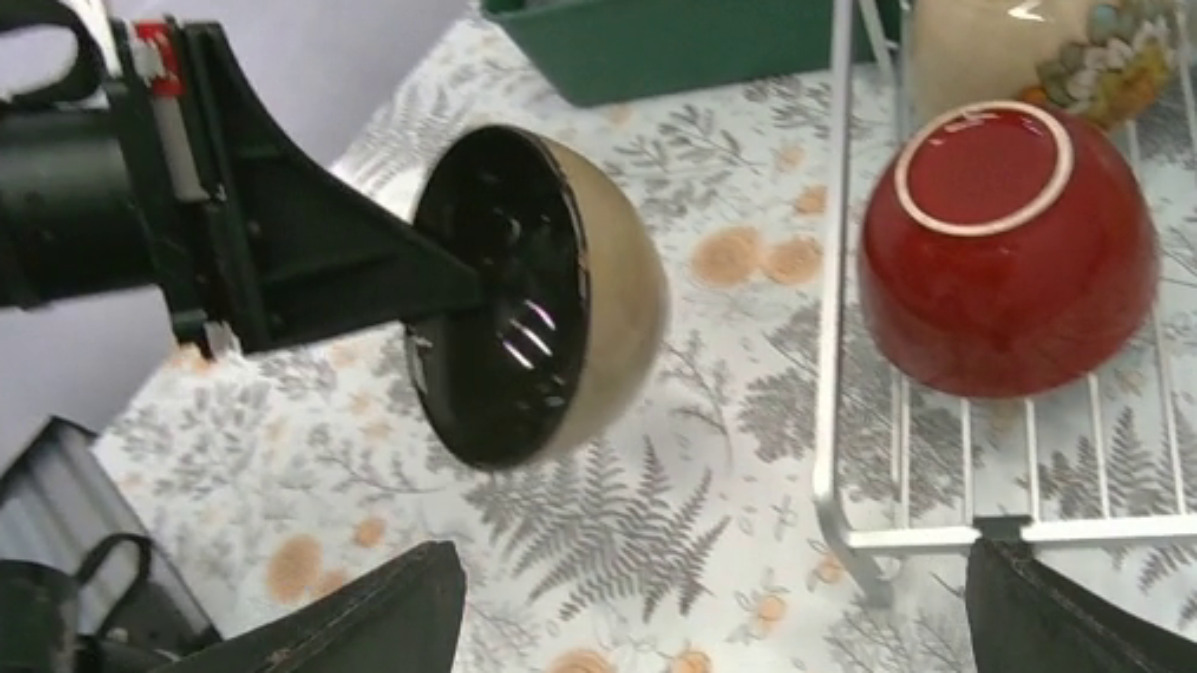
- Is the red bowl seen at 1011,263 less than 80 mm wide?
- no
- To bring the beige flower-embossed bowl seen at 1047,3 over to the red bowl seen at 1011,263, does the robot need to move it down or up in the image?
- down
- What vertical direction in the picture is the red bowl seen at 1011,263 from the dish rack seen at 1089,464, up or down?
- up
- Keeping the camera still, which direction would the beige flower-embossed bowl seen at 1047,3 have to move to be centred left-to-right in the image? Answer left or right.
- left
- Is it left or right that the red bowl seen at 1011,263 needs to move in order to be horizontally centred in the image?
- left
